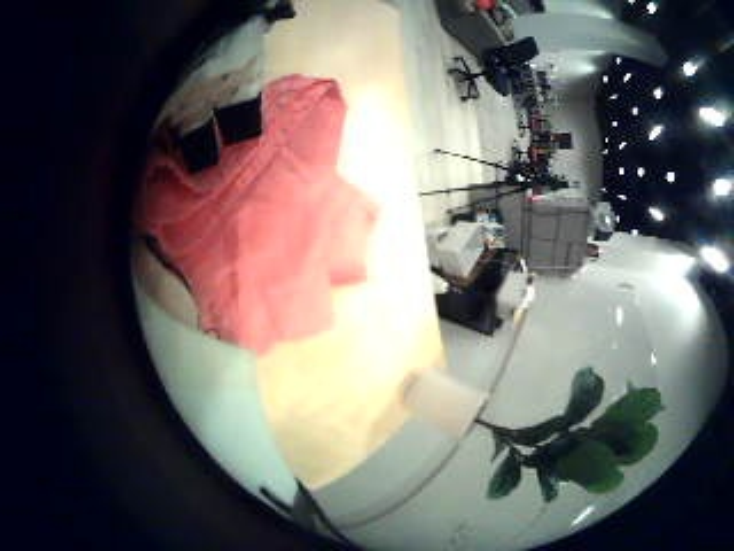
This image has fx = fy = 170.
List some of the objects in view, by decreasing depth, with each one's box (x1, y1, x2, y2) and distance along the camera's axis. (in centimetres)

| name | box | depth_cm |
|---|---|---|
| white box | [436, 223, 484, 278] | 128.4 |
| white box | [498, 271, 528, 319] | 111.4 |

